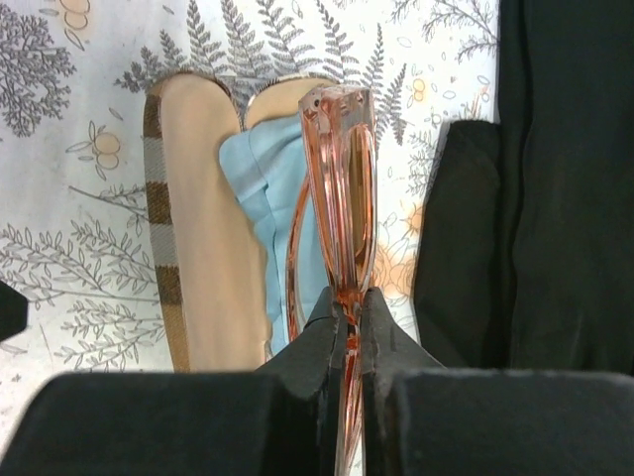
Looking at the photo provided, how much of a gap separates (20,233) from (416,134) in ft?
0.703

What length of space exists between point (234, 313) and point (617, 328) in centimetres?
29.0

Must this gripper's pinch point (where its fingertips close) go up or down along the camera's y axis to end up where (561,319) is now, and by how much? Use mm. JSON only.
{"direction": "down", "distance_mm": 40}

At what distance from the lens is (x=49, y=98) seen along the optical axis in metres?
0.195

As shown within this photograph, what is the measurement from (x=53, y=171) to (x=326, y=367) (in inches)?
6.90

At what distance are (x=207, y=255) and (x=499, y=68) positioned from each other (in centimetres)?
23.2

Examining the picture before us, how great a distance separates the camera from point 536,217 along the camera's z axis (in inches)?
11.33

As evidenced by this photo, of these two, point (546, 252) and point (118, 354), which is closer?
point (118, 354)

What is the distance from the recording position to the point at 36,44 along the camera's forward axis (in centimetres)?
19.1

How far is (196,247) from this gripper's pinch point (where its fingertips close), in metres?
0.089

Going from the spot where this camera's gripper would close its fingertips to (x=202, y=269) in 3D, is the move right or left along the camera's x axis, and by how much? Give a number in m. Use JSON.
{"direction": "left", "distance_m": 0.066}

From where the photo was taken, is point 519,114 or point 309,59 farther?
point 519,114

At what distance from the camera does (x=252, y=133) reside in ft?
0.699

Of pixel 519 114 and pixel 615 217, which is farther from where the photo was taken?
pixel 615 217

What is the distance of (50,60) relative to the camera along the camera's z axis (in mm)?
193

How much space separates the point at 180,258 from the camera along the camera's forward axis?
0.192 meters

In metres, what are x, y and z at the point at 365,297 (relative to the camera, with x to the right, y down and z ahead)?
(0.015, 0.018, 0.130)

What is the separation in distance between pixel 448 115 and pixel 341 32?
0.288 feet

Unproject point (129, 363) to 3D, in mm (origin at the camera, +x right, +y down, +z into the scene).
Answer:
(-93, 63, 221)

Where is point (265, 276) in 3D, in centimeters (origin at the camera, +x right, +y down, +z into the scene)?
(-2.6, 2.0, 22.9)

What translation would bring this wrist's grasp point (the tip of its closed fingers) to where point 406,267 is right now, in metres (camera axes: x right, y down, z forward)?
(0.046, -0.001, 0.130)

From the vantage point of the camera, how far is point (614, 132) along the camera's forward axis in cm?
31.2

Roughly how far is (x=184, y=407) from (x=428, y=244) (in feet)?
0.845

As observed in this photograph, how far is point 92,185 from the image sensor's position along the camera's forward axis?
0.673 feet

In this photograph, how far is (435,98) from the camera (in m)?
0.270

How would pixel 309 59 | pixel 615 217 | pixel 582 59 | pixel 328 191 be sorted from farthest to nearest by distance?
pixel 615 217
pixel 582 59
pixel 309 59
pixel 328 191

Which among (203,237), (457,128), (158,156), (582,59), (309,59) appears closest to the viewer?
(158,156)
